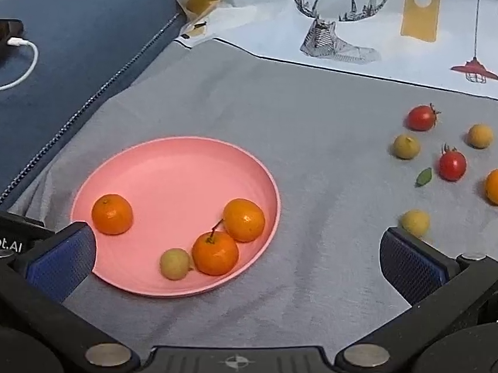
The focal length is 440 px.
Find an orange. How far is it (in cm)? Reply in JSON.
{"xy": [111, 212], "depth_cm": 38.9}
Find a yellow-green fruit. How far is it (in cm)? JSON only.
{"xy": [406, 146], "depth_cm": 46.2}
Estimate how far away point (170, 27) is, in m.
0.722
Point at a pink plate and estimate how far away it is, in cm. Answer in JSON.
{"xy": [178, 183], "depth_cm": 44.7}
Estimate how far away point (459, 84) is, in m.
0.570
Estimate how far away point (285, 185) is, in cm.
44.9
